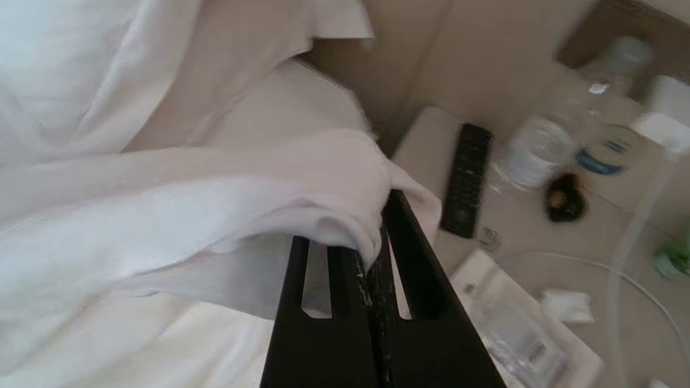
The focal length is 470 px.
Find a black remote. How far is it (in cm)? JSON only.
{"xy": [472, 153], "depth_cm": 62.5}
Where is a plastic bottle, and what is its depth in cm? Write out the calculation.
Pixel: (553, 133)
Edges: (509, 185), (635, 38)
Apparent span = sqrt((635 - 509)**2 + (185 - 38)**2) = 194 px
Actual span ~ 21.3 cm
Depth = focal length * actual span / apparent span = 470 * 21.3 / 194 = 51.6 cm
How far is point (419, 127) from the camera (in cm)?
65.3
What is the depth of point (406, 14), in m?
0.585
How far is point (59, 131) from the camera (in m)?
0.372
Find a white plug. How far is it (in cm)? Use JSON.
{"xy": [673, 124], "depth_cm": 44.4}
